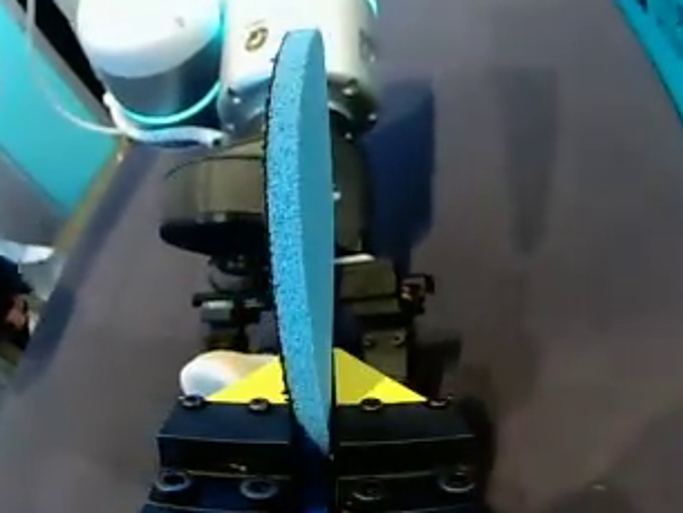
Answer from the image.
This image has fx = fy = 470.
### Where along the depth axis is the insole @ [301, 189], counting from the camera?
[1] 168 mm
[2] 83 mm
[2] 83 mm

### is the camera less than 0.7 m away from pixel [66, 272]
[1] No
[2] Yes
[2] Yes

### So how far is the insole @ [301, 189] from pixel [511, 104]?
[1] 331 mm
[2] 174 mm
[1] 331 mm

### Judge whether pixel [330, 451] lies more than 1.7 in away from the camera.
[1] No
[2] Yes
[2] Yes

